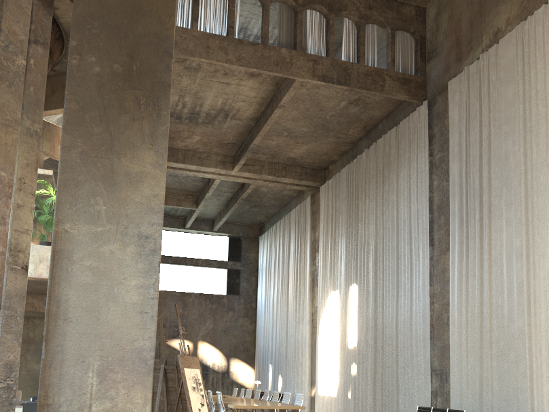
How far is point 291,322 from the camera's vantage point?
24489 millimetres

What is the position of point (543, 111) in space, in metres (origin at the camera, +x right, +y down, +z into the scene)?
(5.12, -1.77, 11.61)

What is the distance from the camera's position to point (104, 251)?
622 centimetres

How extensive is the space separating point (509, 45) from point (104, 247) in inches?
403

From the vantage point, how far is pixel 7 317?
6.81 meters

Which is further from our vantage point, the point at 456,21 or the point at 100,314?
the point at 456,21

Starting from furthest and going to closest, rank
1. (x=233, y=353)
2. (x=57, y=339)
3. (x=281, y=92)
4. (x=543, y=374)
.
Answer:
(x=233, y=353) > (x=281, y=92) > (x=543, y=374) > (x=57, y=339)

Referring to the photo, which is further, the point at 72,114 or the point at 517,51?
the point at 517,51

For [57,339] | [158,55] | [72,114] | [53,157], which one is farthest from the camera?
[53,157]

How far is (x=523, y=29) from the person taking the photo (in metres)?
12.6

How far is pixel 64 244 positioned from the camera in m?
6.12

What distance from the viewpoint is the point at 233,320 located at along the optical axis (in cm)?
3027

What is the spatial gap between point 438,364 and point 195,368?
9.11m

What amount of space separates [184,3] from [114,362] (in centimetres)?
1150

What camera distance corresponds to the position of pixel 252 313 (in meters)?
30.6

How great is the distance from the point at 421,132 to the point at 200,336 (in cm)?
1758

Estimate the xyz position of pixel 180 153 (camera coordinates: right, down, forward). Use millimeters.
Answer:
(-3353, -1841, 21792)

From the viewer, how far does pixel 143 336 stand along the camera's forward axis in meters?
6.09

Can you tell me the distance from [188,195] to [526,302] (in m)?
18.2

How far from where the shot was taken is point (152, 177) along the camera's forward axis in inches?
259

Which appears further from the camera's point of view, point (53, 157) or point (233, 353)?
point (233, 353)

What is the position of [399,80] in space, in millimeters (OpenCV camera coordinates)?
(3308, -3278, 16366)

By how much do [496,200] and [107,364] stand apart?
9399mm
